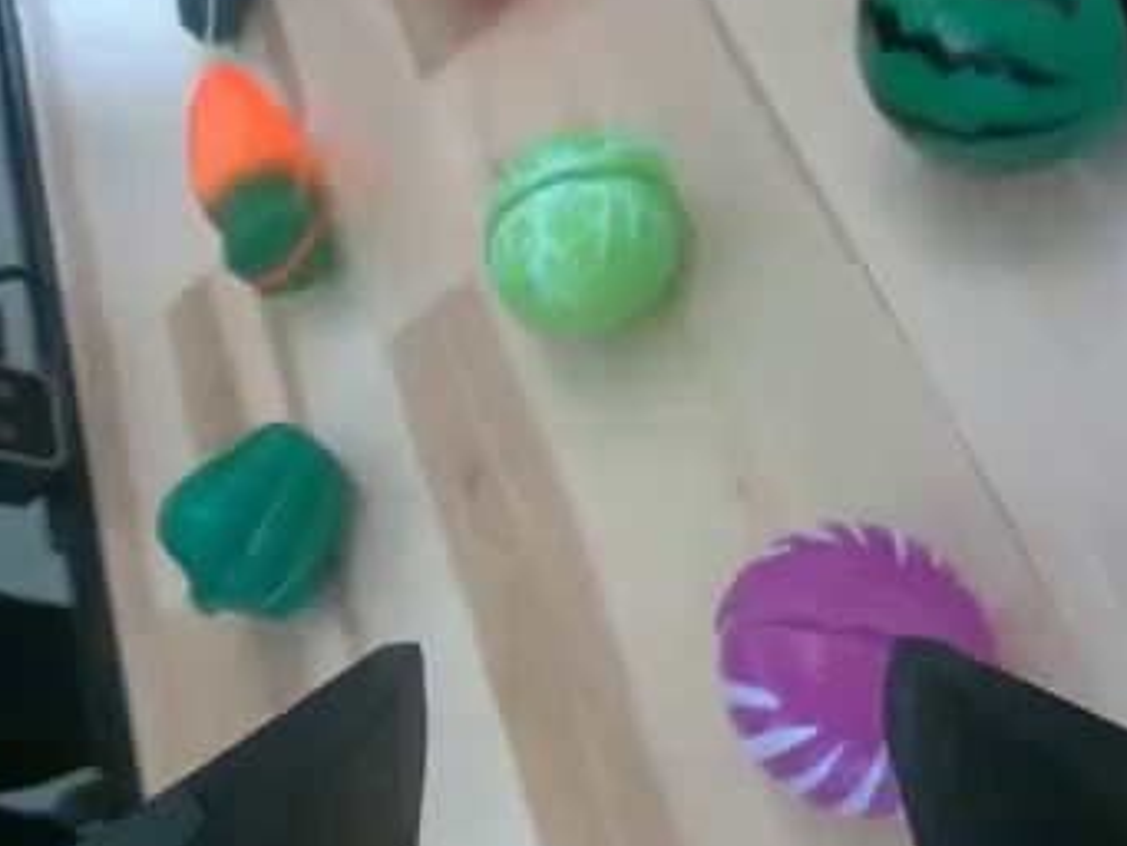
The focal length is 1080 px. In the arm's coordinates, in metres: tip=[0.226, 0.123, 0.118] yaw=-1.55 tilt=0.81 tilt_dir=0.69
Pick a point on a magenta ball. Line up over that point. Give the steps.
Magenta ball: at (851, 586)
Spot straight below the gripper: (960, 721)
Gap right in the image ~ -0.008 m
Gap up in the image ~ 0.022 m
Image right, in the arm's axes = (cos(yaw), sin(yaw)) = (cos(-1.55), sin(-1.55)) = (0.021, -1.000)
Image up, in the arm's axes = (-sin(yaw), cos(yaw)) = (1.000, 0.021)
Move = gap right * image right + gap up * image up = -0.008 * (0.021, -1.000) + 0.022 * (1.000, 0.021) = (0.022, 0.008) m
New position = tip + move = (0.226, 0.123) + (0.022, 0.008) = (0.248, 0.131) m
Distance to move = sqrt(0.022**2 + 0.008**2) = 0.023 m
Lined up to begin with (within 0.02 m)? 0.023 >= 0.02, so no
